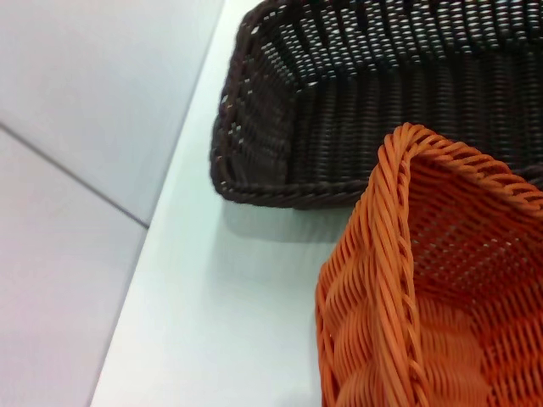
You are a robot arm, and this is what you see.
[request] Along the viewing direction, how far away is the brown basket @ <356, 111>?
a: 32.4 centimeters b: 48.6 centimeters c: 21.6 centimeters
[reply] b: 48.6 centimeters
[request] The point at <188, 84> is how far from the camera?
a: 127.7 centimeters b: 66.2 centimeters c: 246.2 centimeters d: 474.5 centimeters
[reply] b: 66.2 centimeters
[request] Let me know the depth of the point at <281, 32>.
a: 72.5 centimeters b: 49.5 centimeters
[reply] b: 49.5 centimeters
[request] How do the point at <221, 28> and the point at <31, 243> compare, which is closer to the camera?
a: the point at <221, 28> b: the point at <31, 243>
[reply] b: the point at <31, 243>
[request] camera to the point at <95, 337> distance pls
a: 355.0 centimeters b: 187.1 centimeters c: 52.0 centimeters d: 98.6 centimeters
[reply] c: 52.0 centimeters
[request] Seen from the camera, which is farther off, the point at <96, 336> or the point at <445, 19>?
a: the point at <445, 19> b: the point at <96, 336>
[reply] b: the point at <96, 336>
